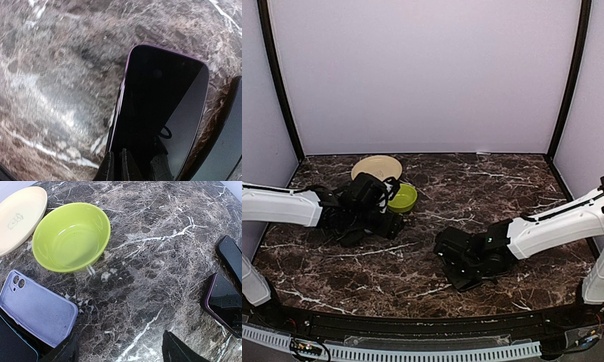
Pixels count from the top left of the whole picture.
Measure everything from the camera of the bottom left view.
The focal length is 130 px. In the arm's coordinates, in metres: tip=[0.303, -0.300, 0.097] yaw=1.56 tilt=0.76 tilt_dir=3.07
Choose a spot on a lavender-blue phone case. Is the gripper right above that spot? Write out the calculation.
Lavender-blue phone case: at (36, 311)
Where the gripper would land: (117, 329)
Error right in the picture ≈ -0.126 m
Error up in the picture ≈ 0.020 m
Picture right, in the arm's axes = (cos(yaw), sin(yaw)) = (cos(1.56), sin(1.56)) = (0.011, 1.000)
Picture up, in the arm's axes = (-sin(yaw), cos(yaw)) = (-1.000, 0.011)
Move = error right × picture right + error up × picture up = -0.126 × (0.011, 1.000) + 0.020 × (-1.000, 0.011) = (-0.021, -0.126) m
Target = tip + move = (0.303, -0.300) + (-0.021, -0.126) = (0.282, -0.426) m
Distance to move = √((-0.021)² + (-0.126)²) = 0.128 m
Lined up (within 0.02 m)? 0.128 ≥ 0.02, so no
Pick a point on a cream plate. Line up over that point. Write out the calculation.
Cream plate: at (17, 215)
Where the gripper would land: (117, 329)
Error right in the picture ≈ -0.238 m
Error up in the picture ≈ 0.228 m
Picture right, in the arm's axes = (cos(yaw), sin(yaw)) = (cos(1.56), sin(1.56)) = (0.011, 1.000)
Picture up, in the arm's axes = (-sin(yaw), cos(yaw)) = (-1.000, 0.011)
Move = error right × picture right + error up × picture up = -0.238 × (0.011, 1.000) + 0.228 × (-1.000, 0.011) = (-0.231, -0.235) m
Target = tip + move = (0.303, -0.300) + (-0.231, -0.235) = (0.072, -0.535) m
Distance to move = √((-0.231)² + (-0.235)²) = 0.330 m
Lined up to begin with (within 0.02 m)? 0.330 ≥ 0.02, so no
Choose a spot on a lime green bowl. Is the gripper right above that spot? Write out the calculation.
Lime green bowl: at (70, 235)
Where the gripper would land: (117, 329)
Error right in the picture ≈ -0.077 m
Error up in the picture ≈ 0.144 m
Picture right, in the arm's axes = (cos(yaw), sin(yaw)) = (cos(1.56), sin(1.56)) = (0.011, 1.000)
Picture up, in the arm's axes = (-sin(yaw), cos(yaw)) = (-1.000, 0.011)
Move = error right × picture right + error up × picture up = -0.077 × (0.011, 1.000) + 0.144 × (-1.000, 0.011) = (-0.145, -0.075) m
Target = tip + move = (0.303, -0.300) + (-0.145, -0.075) = (0.158, -0.375) m
Distance to move = √((-0.145)² + (-0.075)²) = 0.163 m
Lined up (within 0.02 m)? 0.163 ≥ 0.02, so no
